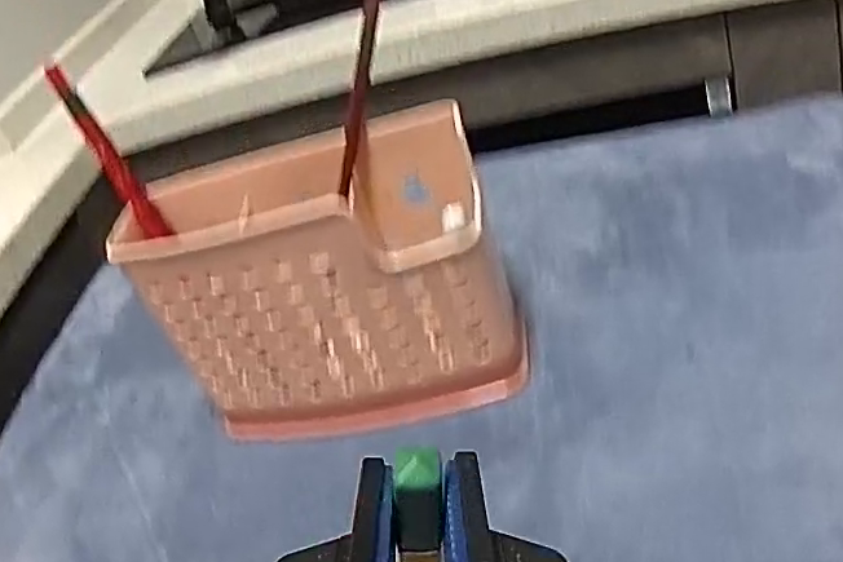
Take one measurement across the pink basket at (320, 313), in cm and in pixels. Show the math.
Real size: about 16.2 cm
Edge pixels: (276, 147), (353, 430)
Apparent size = sqrt((353 - 276)^2 + (430 - 147)^2) = 293 px
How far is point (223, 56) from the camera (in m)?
0.870
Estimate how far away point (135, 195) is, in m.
0.419
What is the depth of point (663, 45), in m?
0.731
